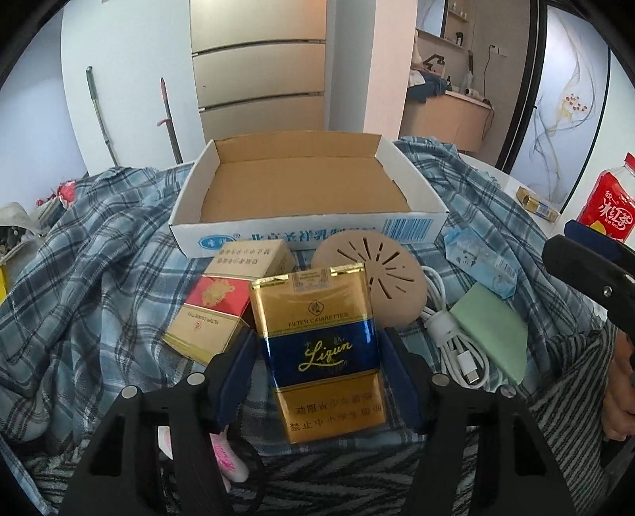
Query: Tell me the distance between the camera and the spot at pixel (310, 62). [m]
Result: About 0.724m.
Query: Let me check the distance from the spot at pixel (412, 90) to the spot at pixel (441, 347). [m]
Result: About 1.395m.
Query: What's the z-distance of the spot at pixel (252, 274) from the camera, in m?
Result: About 0.141m.
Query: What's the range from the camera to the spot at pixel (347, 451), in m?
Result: About 0.099m.
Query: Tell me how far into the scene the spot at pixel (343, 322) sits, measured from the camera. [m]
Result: About 0.109m.
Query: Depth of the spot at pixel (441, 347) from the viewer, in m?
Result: About 0.148m.
